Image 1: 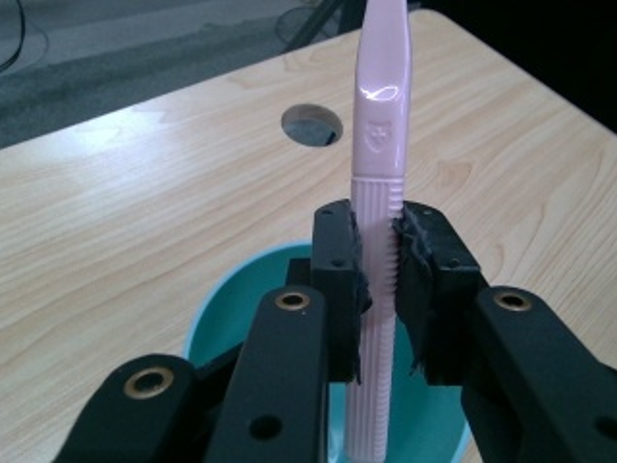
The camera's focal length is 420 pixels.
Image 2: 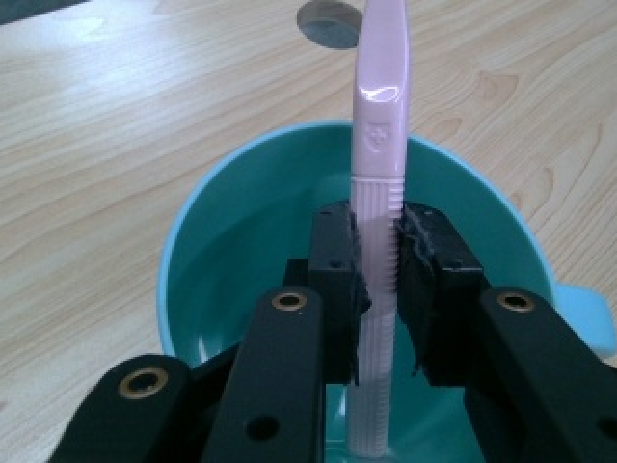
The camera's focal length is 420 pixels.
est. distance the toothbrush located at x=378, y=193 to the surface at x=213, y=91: 17.4 centimeters
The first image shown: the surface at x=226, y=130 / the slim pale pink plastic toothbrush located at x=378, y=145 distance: 24.8 centimeters
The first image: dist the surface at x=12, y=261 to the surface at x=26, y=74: 122.1 centimeters
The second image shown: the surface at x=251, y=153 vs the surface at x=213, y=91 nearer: the surface at x=251, y=153
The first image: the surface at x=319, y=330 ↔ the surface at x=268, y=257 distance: 8.5 centimeters
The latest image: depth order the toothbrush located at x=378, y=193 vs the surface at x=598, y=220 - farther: the surface at x=598, y=220
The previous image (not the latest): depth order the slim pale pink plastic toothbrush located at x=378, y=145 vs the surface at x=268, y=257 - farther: the surface at x=268, y=257
